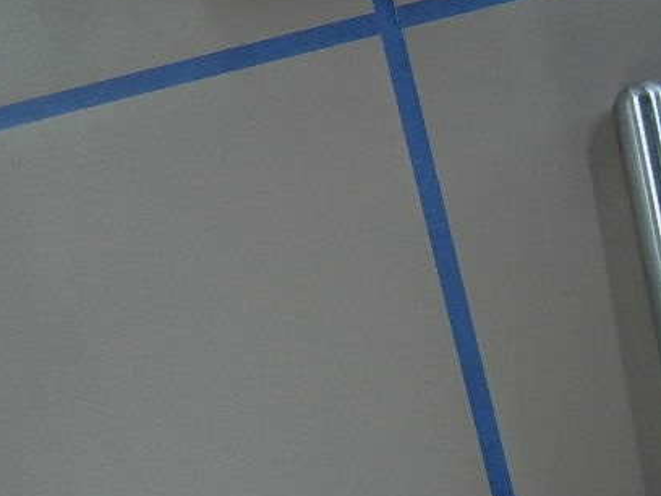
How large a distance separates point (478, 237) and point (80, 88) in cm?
19.0

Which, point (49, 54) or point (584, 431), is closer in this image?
point (584, 431)

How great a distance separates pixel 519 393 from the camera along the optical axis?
33.1 cm

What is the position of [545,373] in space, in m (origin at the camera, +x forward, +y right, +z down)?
(0.330, 0.097, 0.056)

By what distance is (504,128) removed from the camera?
1.098ft

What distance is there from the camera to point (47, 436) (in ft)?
1.157

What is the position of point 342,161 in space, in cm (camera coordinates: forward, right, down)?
(34.2, 0.6, -3.9)

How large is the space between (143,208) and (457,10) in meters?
0.165

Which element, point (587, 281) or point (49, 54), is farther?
point (49, 54)

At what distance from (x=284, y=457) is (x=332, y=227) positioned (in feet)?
0.351

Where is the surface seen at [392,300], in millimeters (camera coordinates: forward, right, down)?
(338, 28, 24)

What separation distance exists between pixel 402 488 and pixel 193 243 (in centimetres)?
14.6

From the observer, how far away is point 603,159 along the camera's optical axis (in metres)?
0.330

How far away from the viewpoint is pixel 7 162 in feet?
1.171

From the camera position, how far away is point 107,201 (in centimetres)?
35.2

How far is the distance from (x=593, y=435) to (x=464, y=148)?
0.466 feet

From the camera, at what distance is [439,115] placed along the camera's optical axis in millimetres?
338

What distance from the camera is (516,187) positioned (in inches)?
13.14

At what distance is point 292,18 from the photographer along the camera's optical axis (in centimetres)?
34.5

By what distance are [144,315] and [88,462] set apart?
7.3 centimetres
